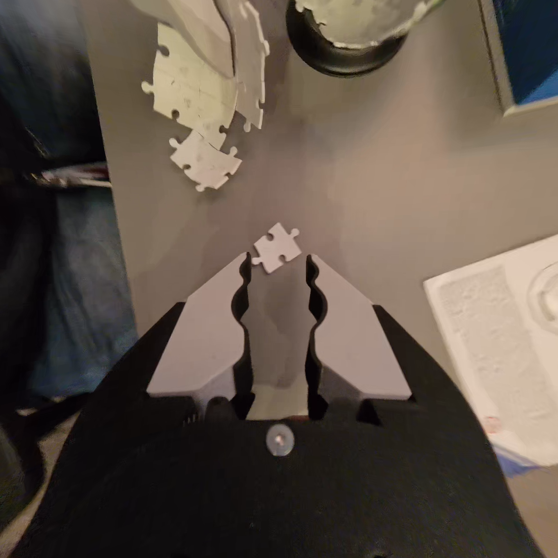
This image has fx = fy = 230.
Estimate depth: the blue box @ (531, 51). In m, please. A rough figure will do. 0.15 metres
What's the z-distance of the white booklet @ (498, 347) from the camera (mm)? 170 millimetres
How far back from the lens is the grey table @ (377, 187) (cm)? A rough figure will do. 18 centimetres
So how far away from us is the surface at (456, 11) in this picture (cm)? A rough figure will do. 17 centimetres
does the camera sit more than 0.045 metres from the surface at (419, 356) yes
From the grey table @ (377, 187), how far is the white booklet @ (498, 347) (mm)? 146 millimetres
